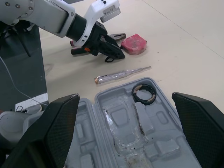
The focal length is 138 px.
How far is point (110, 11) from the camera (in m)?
0.26
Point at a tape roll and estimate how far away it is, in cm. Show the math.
Location: (143, 93)
Endpoints: (132, 90), (155, 97)
Span in the image = √((155 - 132)² + (97 - 90)²) = 24 px
Actual span ≈ 4.5 cm
Depth = focal length · actual span / span in the image = 138 · 4.5 / 24 = 25.9 cm
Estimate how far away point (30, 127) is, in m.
0.06
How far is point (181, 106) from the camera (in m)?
0.09
